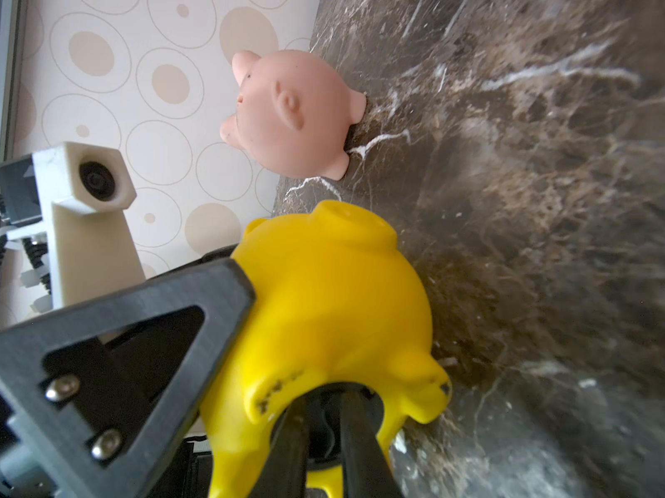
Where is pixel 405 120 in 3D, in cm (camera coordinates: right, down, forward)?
(4.9, -8.0, 18.9)

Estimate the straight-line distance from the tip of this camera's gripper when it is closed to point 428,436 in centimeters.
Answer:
6.5

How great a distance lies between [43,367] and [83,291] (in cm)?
5.8

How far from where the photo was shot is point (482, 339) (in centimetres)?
11.4

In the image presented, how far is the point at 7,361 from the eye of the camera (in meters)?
0.078

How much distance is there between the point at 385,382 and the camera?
9.6 centimetres

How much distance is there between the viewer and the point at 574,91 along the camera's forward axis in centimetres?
10.0

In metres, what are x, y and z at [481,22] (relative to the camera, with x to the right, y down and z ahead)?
(0.076, -0.108, 0.144)

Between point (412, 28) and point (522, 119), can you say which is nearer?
point (522, 119)

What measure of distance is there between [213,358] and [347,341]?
0.138 feet

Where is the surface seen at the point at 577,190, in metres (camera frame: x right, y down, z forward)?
(0.081, -0.018, 0.094)

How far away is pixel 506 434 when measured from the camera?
10.1 centimetres

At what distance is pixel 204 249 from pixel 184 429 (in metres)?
0.515

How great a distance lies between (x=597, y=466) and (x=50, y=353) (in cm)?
16.0

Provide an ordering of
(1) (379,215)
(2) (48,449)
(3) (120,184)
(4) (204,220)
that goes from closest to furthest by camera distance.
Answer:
(2) (48,449)
(3) (120,184)
(1) (379,215)
(4) (204,220)

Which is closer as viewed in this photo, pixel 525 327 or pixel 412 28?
pixel 525 327

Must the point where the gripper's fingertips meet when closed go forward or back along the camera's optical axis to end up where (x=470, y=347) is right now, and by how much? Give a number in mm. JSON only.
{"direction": "forward", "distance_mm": 23}

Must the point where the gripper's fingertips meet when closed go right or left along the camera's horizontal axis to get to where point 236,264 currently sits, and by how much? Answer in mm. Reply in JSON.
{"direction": "left", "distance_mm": 27}

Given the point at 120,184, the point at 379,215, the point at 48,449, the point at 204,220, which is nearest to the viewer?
the point at 48,449

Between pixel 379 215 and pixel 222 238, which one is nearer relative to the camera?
pixel 379 215

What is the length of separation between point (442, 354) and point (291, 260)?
8.4 centimetres

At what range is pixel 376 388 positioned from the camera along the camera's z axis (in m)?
0.098

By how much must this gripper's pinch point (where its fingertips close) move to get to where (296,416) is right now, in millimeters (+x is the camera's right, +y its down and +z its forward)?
(-8, -6, -16)

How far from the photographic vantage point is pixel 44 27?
0.409 meters

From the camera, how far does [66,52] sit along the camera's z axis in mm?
423

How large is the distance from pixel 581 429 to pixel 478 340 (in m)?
0.038

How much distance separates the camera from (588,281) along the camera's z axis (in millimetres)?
87
